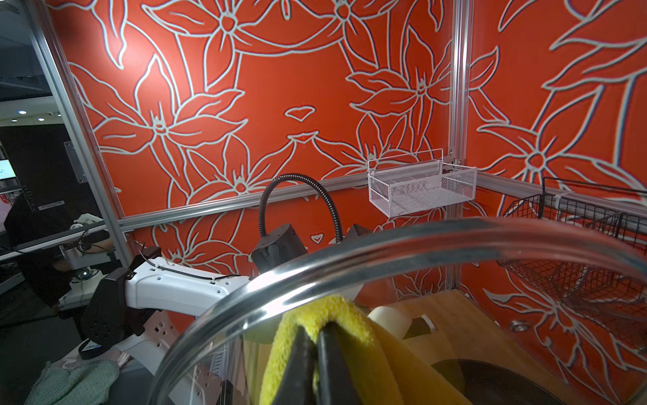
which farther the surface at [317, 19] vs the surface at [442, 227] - the surface at [317, 19]
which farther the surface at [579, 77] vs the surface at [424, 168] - the surface at [424, 168]
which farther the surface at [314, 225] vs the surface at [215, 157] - the surface at [314, 225]
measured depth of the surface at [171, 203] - 25.4 inches
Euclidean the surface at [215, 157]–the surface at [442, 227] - 25.8 inches
